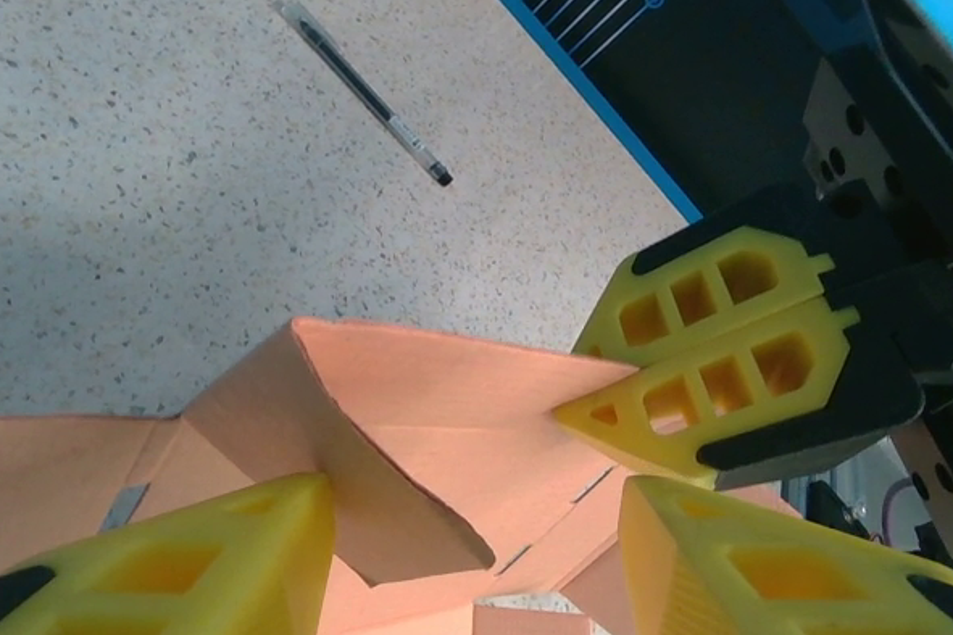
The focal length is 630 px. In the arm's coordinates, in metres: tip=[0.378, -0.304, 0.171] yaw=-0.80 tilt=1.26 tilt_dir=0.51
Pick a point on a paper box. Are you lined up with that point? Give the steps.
Paper box: at (470, 502)
Spot straight below the gripper: (404, 538)
Gap right in the image: about 0.048 m
Gap up in the image: about 0.031 m
Image right, in the arm's axes = (cos(yaw), sin(yaw)) = (cos(-0.80), sin(-0.80)) = (0.697, -0.717)
Image up, in the arm's axes = (-sin(yaw), cos(yaw)) = (0.717, 0.697)
Move = gap right * image right + gap up * image up = 0.048 * (0.697, -0.717) + 0.031 * (0.717, 0.697) = (0.056, -0.013) m
Goal = tip + move = (0.378, -0.304) + (0.056, -0.013) = (0.434, -0.317) m
Length of the move = sqrt(0.056^2 + (-0.013)^2) = 0.057 m
Lined up (within 0.02 m)? 0.057 >= 0.02, so no
